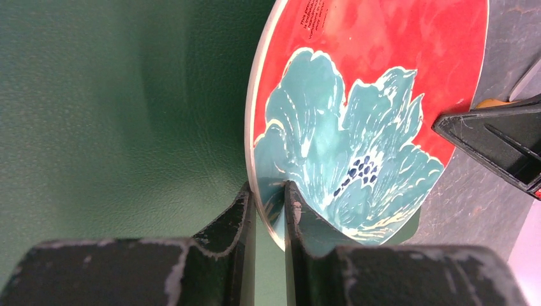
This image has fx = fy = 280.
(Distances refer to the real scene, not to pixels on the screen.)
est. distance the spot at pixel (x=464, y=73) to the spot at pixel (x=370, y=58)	0.101 m
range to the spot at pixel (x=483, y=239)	0.462 m
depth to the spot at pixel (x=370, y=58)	0.168 m
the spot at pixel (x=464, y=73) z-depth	0.214 m
